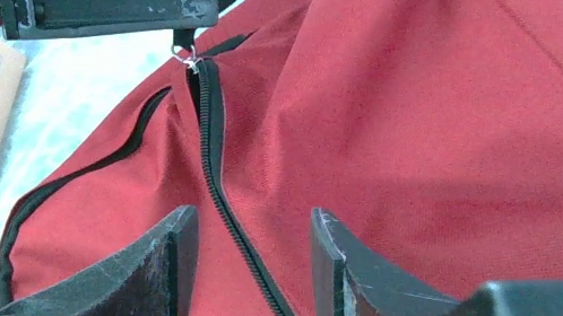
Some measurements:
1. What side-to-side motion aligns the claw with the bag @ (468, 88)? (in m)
0.098 right
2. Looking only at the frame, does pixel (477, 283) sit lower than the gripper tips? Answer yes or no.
Yes.
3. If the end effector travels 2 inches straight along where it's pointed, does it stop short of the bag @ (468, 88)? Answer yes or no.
Yes.
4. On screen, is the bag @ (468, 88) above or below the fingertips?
Above.
